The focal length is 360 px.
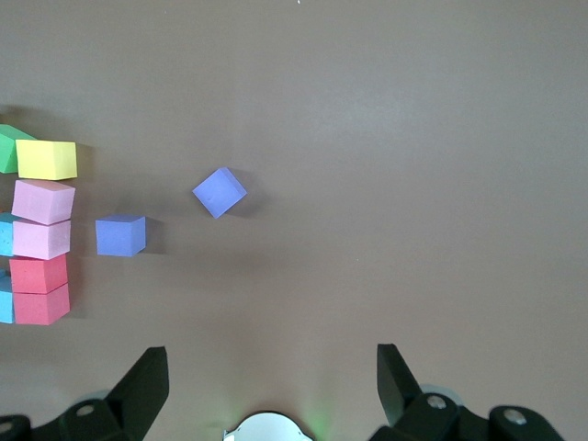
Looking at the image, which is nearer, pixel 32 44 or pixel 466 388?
pixel 32 44

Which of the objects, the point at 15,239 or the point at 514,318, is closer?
the point at 15,239

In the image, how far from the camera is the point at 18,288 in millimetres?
622

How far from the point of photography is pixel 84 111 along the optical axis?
61.5 cm

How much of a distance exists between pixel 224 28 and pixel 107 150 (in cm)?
29.4

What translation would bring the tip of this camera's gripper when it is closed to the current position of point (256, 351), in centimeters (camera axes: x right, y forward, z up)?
(-6.7, 53.9, -19.7)

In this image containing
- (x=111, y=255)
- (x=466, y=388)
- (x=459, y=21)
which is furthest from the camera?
(x=466, y=388)

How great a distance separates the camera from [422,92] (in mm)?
603

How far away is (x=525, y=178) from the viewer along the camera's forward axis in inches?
24.77

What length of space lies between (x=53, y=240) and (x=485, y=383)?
86.5 centimetres

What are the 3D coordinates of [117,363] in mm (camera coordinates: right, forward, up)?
(-362, 713, -286)

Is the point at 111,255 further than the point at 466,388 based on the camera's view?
No

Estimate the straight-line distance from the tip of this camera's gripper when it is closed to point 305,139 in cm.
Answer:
50.2

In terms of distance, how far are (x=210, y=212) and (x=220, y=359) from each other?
0.32 meters

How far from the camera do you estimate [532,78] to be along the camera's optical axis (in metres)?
0.60

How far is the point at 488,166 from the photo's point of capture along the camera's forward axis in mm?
626

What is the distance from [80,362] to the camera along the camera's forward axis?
0.71 meters

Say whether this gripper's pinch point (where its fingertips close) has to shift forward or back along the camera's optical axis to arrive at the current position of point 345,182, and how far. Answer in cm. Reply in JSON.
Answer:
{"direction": "forward", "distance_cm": 47.1}

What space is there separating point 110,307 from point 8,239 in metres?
0.21

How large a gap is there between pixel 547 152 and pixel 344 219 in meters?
0.37

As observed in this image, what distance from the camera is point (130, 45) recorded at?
593 millimetres

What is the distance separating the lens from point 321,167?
0.63 m

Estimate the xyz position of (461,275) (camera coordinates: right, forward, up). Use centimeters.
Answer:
(31.2, 66.7, -10.0)

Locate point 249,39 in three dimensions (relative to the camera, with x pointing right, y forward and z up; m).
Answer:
(-0.078, 0.590, 0.305)

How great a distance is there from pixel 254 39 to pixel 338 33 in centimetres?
14.1

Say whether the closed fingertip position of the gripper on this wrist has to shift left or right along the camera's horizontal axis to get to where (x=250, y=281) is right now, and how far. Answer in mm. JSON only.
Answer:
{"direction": "left", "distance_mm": 76}

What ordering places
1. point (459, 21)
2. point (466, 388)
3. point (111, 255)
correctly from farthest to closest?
point (466, 388) → point (111, 255) → point (459, 21)
